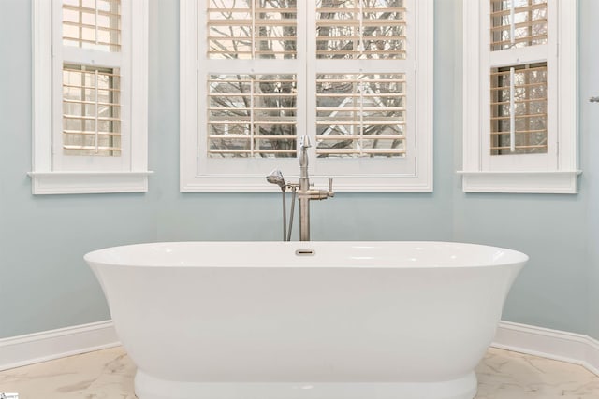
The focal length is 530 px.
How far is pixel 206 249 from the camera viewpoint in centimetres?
263

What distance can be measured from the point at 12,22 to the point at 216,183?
1.29 meters

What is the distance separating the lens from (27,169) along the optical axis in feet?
8.63

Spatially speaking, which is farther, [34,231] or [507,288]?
[34,231]

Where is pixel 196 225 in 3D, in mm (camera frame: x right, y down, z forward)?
(-600, 152, 3084)

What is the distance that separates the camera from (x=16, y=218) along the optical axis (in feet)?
8.53

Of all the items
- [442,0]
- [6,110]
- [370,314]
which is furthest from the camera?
[442,0]

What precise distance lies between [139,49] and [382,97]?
139 centimetres

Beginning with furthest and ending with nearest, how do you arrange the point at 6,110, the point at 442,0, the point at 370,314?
the point at 442,0 > the point at 6,110 > the point at 370,314

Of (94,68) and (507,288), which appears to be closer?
(507,288)

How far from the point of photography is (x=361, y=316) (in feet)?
6.66

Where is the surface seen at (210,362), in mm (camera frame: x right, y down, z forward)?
(-354, 645, 2104)

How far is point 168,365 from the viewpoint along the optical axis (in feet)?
6.98

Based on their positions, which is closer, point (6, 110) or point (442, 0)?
point (6, 110)

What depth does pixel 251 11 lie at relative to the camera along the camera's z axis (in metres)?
3.03

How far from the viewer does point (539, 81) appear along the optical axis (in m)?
2.78

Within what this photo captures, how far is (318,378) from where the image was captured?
2.16 m

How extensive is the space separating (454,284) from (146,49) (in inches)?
82.7

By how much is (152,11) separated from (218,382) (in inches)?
82.0

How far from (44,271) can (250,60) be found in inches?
62.6

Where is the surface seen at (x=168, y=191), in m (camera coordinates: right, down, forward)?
(-0.76, -0.05, 3.08)

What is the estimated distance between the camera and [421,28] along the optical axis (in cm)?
303

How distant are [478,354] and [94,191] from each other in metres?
2.06
